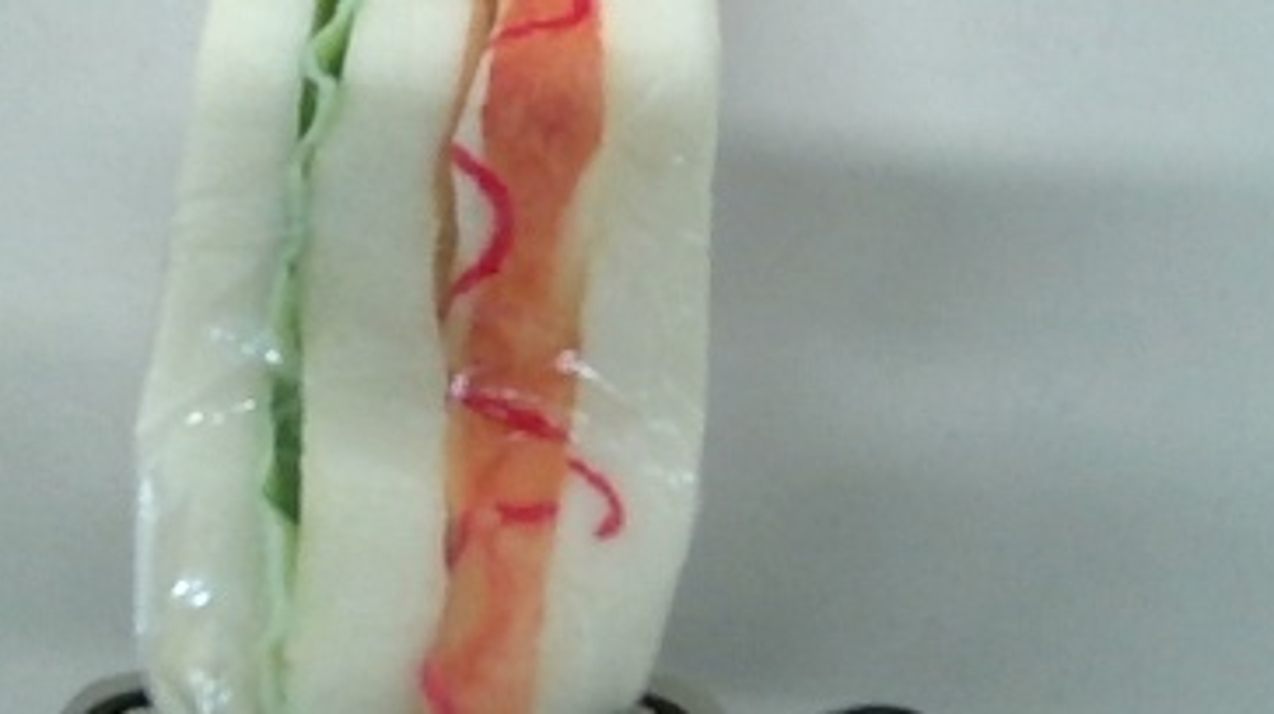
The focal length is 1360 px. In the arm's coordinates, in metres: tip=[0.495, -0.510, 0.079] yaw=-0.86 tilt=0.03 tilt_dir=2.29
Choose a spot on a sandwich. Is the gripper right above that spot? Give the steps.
Sandwich: at (439, 372)
Where the gripper would land: (458, 405)
Error right in the picture ≈ 0.007 m
Error up in the picture ≈ 0.047 m
Picture right, in the arm's axes = (cos(yaw), sin(yaw)) = (cos(-0.86), sin(-0.86)) = (0.652, -0.758)
Picture up, in the arm's axes = (-sin(yaw), cos(yaw)) = (0.758, 0.652)
Move = error right × picture right + error up × picture up = 0.007 × (0.652, -0.758) + 0.047 × (0.758, 0.652) = (0.040, 0.025) m
New position = tip + move = (0.495, -0.510) + (0.040, 0.025) = (0.535, -0.485) m
Distance to move = √(0.040² + 0.025²) = 0.047 m
Lined up (within 0.02 m)? 0.047 ≥ 0.02, so no
